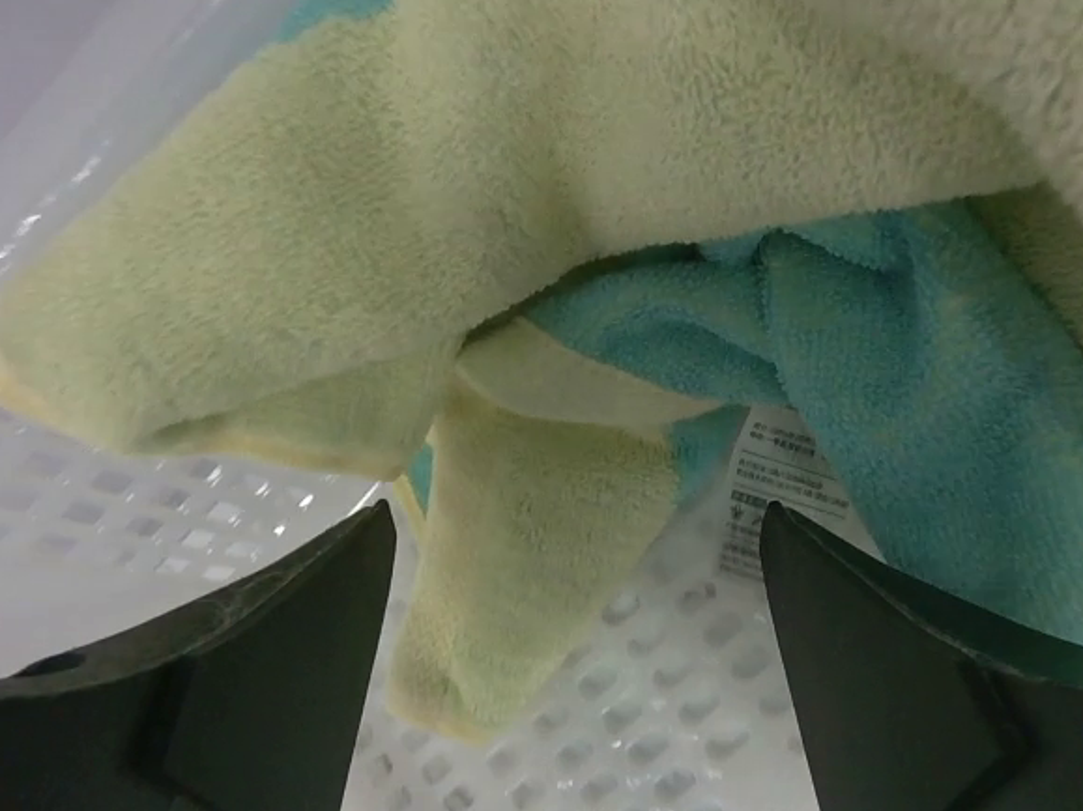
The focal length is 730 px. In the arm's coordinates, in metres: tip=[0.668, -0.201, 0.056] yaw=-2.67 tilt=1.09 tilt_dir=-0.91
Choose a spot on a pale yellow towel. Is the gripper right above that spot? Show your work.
Pale yellow towel: at (606, 141)
Going straight down, the gripper lands at: (596, 528)
Offset right in the image ~ 0.027 m
Offset up in the image ~ 0.046 m
Image right, in the arm's axes = (cos(yaw), sin(yaw)) = (cos(-2.67), sin(-2.67)) = (-0.891, -0.454)
Image up, in the arm's axes = (-sin(yaw), cos(yaw)) = (0.454, -0.891)
Move = offset right * image right + offset up * image up = 0.027 * (-0.891, -0.454) + 0.046 * (0.454, -0.891) = (-0.003, -0.053) m
Goal = tip + move = (0.668, -0.201) + (-0.003, -0.053) = (0.665, -0.254) m
Length of the move = sqrt((-0.003)**2 + (-0.053)**2) = 0.053 m
Lined up (within 0.02 m)? 0.053 >= 0.02, so no
